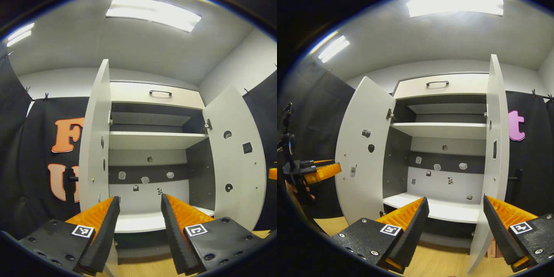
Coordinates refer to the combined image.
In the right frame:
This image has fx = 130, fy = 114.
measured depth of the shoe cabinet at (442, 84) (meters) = 0.549
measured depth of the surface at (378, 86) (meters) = 0.574
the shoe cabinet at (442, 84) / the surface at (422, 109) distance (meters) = 0.281
